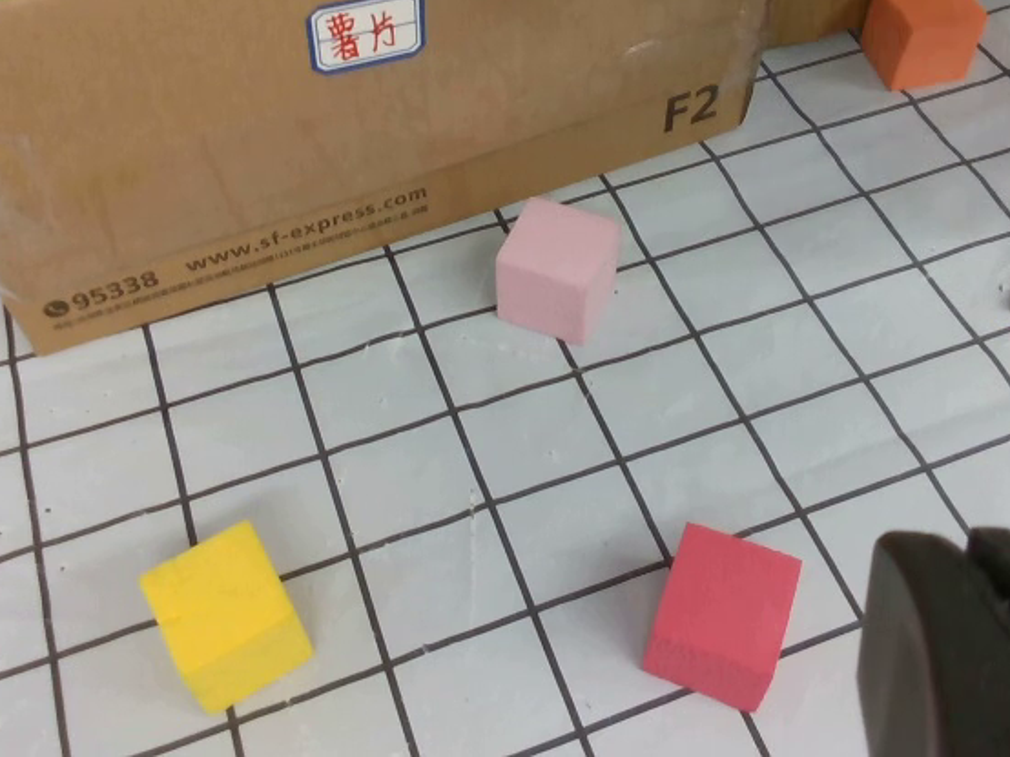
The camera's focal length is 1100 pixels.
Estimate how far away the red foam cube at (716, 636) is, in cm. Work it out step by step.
Real span ≈ 4.7 cm
Edge pixels: (699, 691), (748, 542)
Apparent span = √((748 - 699)² + (691 - 542)²) = 157 px
Depth = focal length · real span / apparent span = 1100 · 4.7 / 157 = 32.9 cm
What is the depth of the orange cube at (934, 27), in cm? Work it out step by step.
Real span ≈ 5.3 cm
Edge pixels: (863, 38), (984, 20)
Apparent span = √((984 - 863)² + (38 - 20)²) = 122 px
Depth = focal length · real span / apparent span = 1100 · 5.3 / 122 = 47.8 cm
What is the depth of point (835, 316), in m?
0.426
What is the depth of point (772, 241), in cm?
45.0
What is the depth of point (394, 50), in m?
0.365
